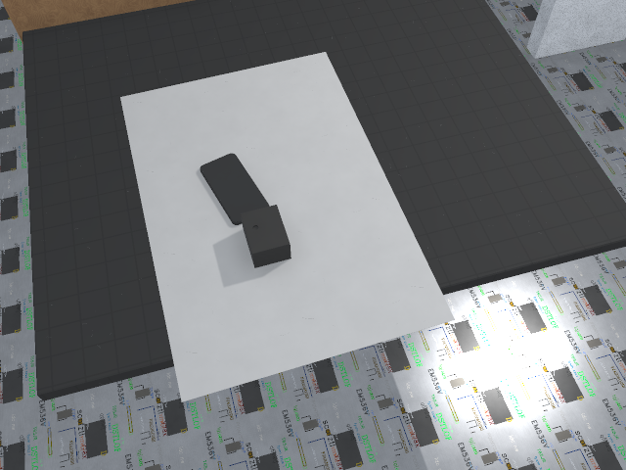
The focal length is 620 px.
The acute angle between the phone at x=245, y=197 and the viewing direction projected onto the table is 29 deg.
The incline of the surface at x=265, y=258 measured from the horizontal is 90 deg.
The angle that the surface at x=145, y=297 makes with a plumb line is 90 deg.
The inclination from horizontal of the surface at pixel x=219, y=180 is 0 deg.
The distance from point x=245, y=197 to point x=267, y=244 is 135 mm.
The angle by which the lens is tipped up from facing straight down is 33 deg.
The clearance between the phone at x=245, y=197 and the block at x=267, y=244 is 10 mm.
